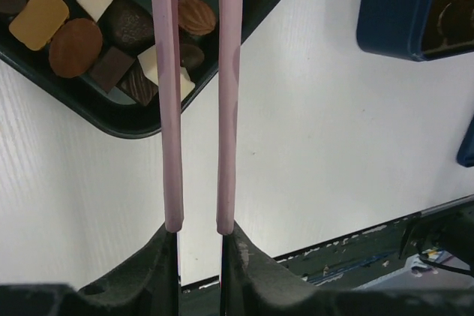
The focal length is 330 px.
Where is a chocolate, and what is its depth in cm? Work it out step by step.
Pixel: (112, 65)
Endpoints: (96, 83), (125, 54)
Span in the image = √((125 - 96)² + (83 - 54)²) = 41 px
Actual span ≈ 2.4 cm
Depth = focal length × actual span / span in the image = 330 × 2.4 / 41 = 19.3 cm
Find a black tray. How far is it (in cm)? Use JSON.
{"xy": [130, 121], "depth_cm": 22.1}
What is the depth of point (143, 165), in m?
0.260
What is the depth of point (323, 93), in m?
0.303
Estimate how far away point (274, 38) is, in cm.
25.5
